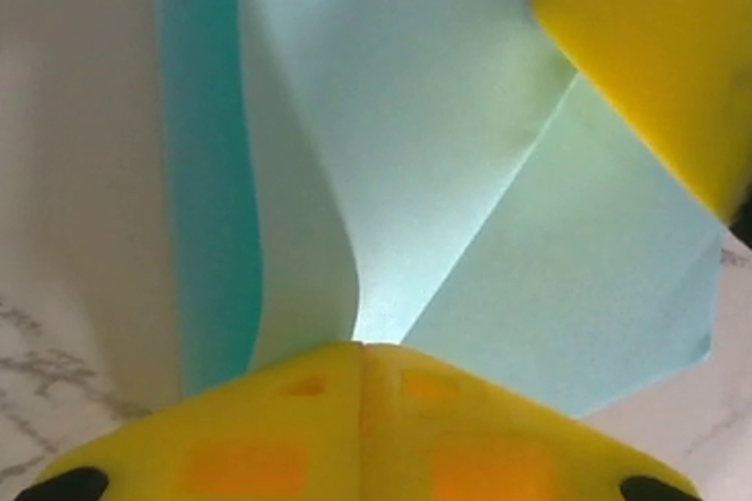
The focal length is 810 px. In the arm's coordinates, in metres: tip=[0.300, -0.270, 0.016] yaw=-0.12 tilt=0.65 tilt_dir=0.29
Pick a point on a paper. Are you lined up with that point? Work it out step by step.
Paper: at (397, 60)
Going straight down, the gripper lands at: (339, 369)
Offset right in the image ≈ 0.007 m
Offset up in the image ≈ 0.038 m
Image right, in the arm's axes = (cos(yaw), sin(yaw)) = (cos(-0.12), sin(-0.12)) = (0.993, -0.120)
Image up, in the arm's axes = (-sin(yaw), cos(yaw)) = (0.120, 0.993)
Move = offset right * image right + offset up * image up = 0.007 * (0.993, -0.120) + 0.038 * (0.120, 0.993) = (0.012, 0.037) m
Target = tip + move = (0.300, -0.270) + (0.012, 0.037) = (0.312, -0.233) m
Distance to move = sqrt(0.012^2 + 0.037^2) = 0.039 m
Lined up (within 0.02 m)? 0.039 >= 0.02, so no
